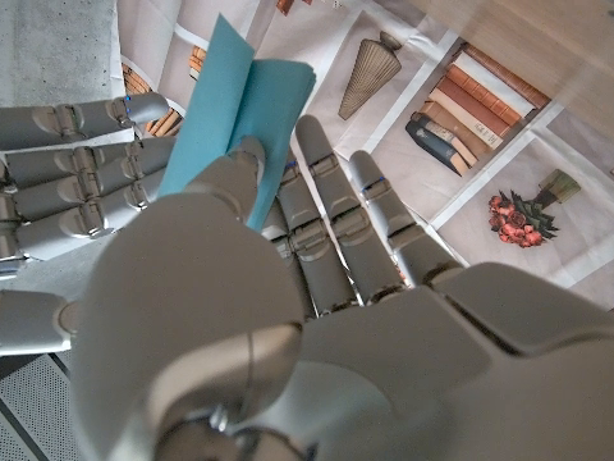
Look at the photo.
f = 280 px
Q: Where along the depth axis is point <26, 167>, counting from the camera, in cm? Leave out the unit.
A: 14.0
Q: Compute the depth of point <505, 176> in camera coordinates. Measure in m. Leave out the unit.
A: 0.459
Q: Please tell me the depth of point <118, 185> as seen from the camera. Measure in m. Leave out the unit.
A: 0.152
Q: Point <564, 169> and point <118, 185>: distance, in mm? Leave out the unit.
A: 547
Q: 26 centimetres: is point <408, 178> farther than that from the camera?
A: yes
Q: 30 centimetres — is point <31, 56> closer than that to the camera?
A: no
